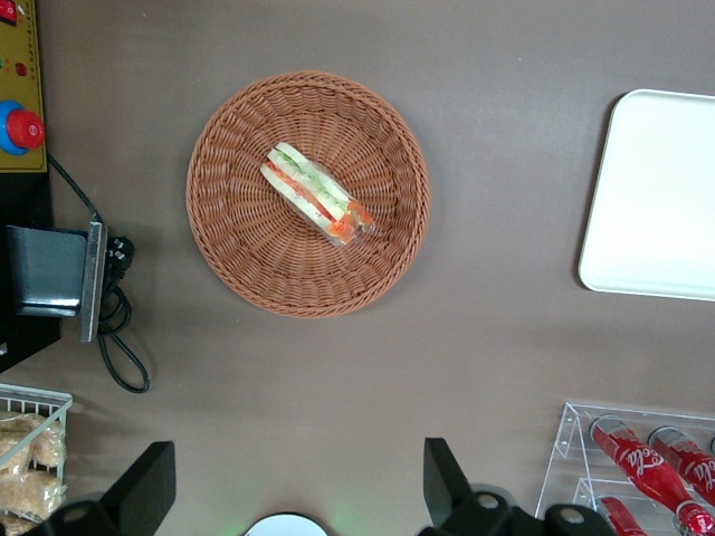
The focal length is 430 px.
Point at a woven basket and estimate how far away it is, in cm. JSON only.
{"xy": [264, 251], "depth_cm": 57.4}
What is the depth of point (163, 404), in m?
0.640
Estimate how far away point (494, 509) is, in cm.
10.0
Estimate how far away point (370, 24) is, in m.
0.528
